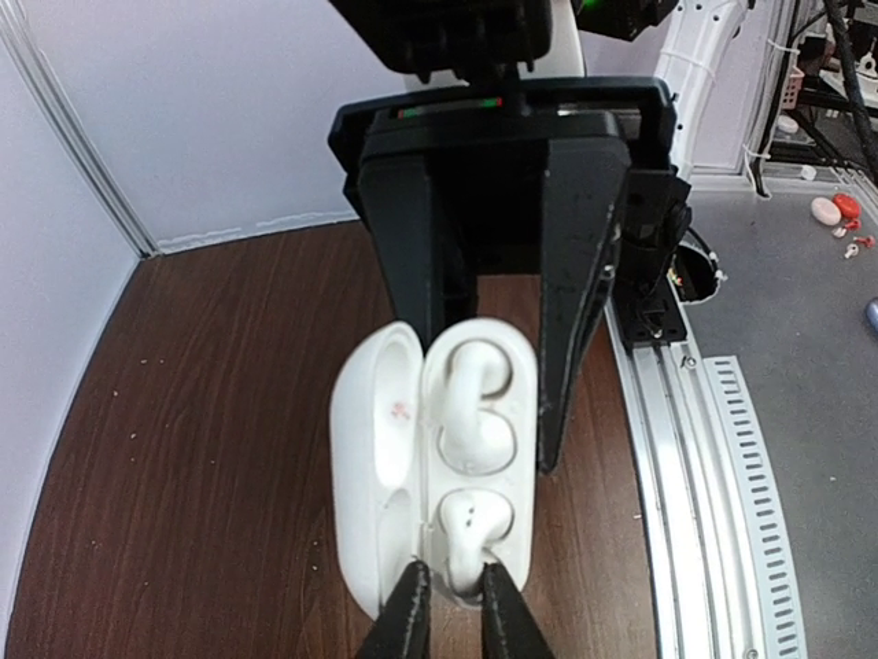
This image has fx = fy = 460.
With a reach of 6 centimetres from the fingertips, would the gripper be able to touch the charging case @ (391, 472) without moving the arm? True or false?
true
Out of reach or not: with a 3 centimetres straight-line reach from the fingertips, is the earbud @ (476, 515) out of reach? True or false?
false
